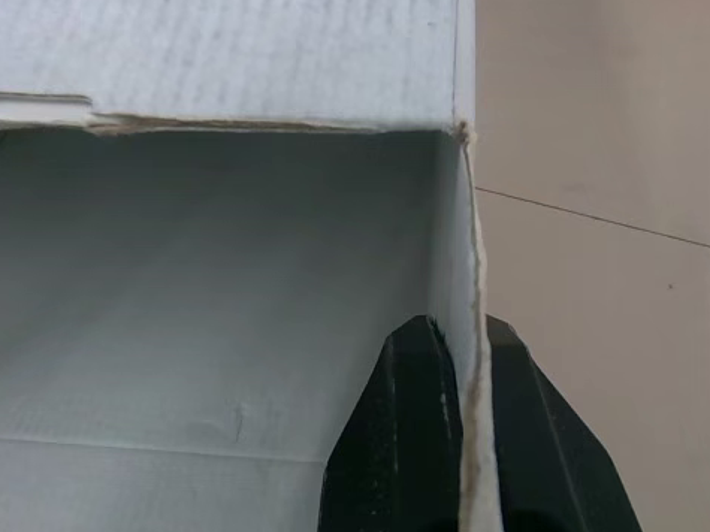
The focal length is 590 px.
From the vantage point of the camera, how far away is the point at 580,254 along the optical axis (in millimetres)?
161

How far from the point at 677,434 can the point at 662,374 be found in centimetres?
1.5

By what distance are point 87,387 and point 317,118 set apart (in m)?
0.094

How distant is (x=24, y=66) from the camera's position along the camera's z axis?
74 millimetres

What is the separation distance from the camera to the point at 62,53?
7.6 cm

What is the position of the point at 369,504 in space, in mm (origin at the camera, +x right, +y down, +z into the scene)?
(2, 24, 60)

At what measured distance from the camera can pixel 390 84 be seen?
2.76 inches

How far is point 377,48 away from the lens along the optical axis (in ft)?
0.241

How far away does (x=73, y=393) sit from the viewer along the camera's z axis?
13.1 cm

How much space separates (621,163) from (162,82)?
0.153 m

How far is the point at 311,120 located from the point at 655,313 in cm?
11.7

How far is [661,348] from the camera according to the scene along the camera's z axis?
0.458 feet

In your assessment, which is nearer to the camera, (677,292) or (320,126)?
(320,126)

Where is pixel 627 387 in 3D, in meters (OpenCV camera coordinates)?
(0.063, 0.028, 0.133)

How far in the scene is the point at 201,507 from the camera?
0.111 m

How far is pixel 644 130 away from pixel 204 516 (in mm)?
172

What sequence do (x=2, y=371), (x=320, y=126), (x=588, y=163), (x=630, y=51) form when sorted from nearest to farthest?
(x=320, y=126) → (x=2, y=371) → (x=588, y=163) → (x=630, y=51)

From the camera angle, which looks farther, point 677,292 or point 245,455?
point 677,292

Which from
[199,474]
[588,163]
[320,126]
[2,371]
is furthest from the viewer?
[588,163]

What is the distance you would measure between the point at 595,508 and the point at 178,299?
10.6 cm

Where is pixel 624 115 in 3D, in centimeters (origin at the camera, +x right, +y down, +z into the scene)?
(9.0, -5.1, 19.4)

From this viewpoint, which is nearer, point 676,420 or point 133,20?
point 133,20

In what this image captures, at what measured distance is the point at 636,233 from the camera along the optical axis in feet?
0.540
